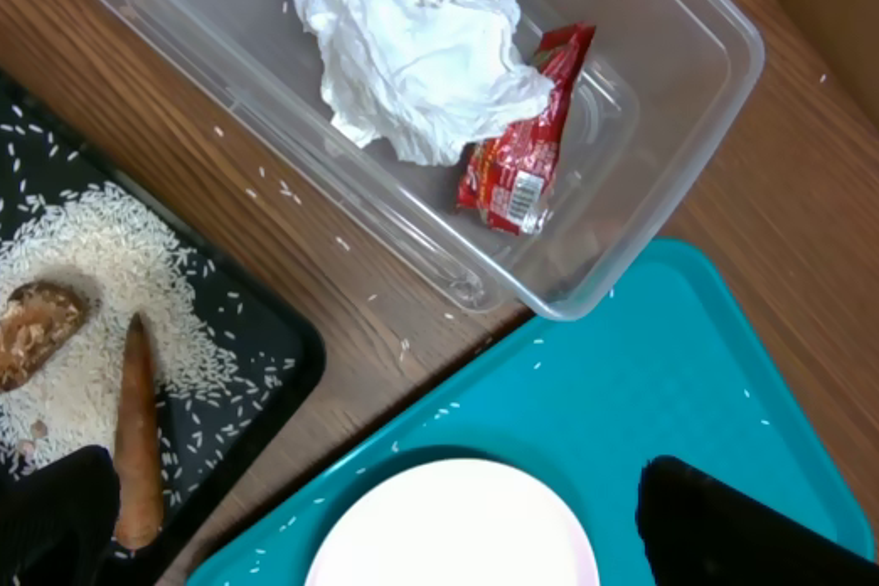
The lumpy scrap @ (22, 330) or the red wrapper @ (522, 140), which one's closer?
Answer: lumpy scrap
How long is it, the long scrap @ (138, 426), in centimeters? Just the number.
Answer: 12.6
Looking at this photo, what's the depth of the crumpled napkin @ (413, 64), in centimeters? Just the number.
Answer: 30.0
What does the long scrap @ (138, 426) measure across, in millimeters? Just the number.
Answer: 22
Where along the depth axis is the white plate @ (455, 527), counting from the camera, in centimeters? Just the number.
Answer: 33.9
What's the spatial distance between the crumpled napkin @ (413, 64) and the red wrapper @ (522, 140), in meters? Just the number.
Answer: 0.082
